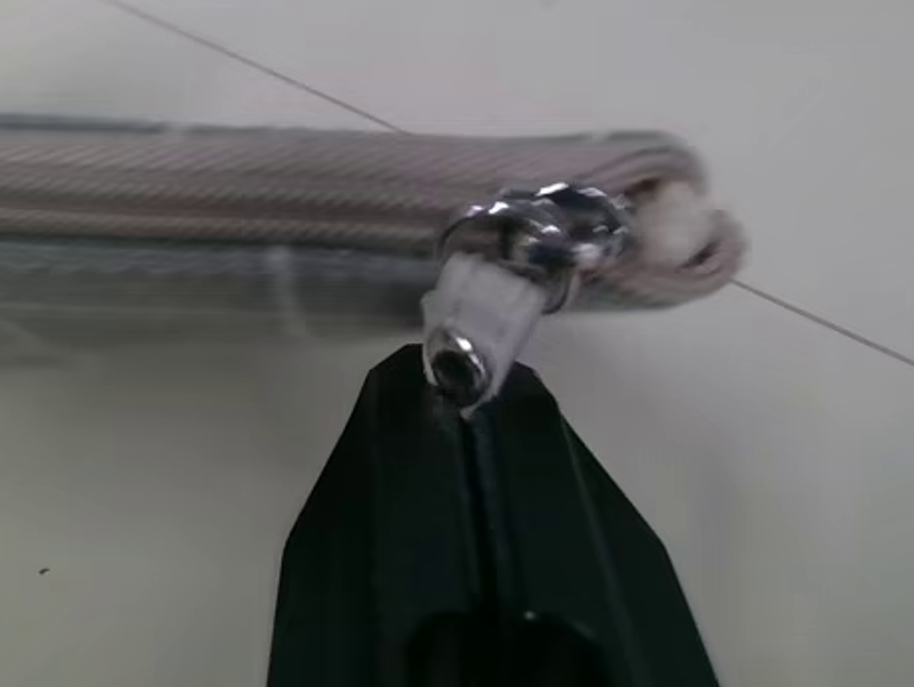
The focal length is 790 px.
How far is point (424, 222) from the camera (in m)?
0.080
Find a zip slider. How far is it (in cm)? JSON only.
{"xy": [517, 254], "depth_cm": 7.5}
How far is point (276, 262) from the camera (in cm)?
8.7
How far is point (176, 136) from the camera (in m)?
0.083
